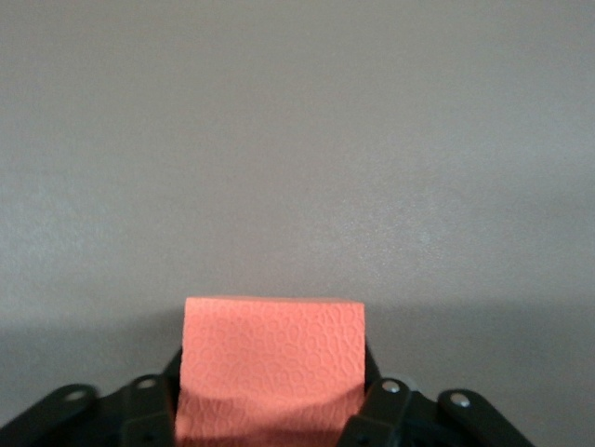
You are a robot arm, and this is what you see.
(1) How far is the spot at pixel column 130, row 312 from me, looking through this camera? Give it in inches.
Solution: 6.5 inches.
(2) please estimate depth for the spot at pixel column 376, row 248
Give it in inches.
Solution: 7.2 inches.
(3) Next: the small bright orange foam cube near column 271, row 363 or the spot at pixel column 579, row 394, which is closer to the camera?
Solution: The small bright orange foam cube near column 271, row 363.
